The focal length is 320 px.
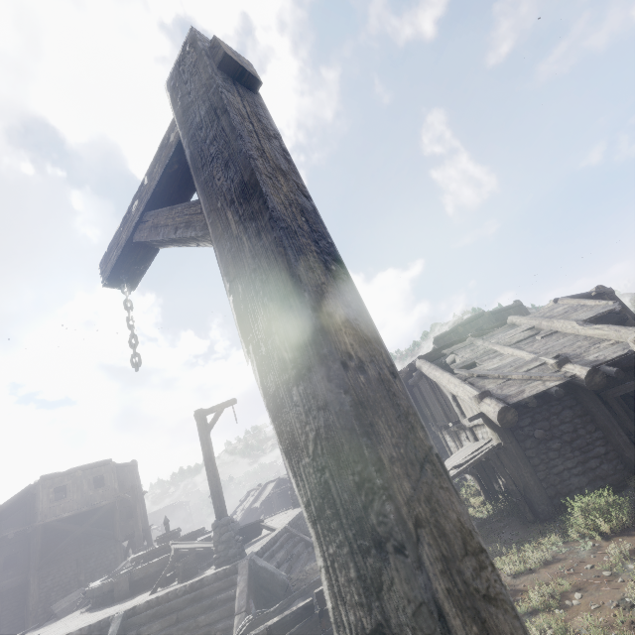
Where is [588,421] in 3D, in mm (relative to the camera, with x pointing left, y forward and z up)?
(-7418, 8680, -2834)

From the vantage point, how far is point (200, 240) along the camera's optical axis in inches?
55.9

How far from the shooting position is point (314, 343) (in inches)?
29.1

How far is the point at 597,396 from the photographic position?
9023 mm

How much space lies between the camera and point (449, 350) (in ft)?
47.1

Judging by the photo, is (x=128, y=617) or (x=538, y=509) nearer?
(x=538, y=509)

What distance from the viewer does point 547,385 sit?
8797 millimetres

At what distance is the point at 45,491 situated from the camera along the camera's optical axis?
74.4 feet

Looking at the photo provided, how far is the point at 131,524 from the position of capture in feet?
86.3

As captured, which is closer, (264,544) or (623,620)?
(623,620)

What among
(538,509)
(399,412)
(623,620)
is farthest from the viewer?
(538,509)

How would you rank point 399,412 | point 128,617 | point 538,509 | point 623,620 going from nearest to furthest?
point 399,412, point 623,620, point 538,509, point 128,617

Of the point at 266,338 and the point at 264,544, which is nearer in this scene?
the point at 266,338

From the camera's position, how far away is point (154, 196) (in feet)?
5.44

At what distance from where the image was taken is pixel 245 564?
337 inches

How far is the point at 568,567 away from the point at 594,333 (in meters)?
7.57

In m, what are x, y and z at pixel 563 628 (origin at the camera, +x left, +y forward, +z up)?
(-3.31, 4.29, -4.20)

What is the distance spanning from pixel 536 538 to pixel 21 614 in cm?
3554

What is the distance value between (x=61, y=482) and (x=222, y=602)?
23.2 metres

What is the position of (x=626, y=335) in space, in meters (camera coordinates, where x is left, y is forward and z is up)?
(-9.00, 9.24, -0.53)

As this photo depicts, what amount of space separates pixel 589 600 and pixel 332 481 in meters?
6.78

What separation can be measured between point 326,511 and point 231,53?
170cm

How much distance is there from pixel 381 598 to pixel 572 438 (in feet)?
35.6
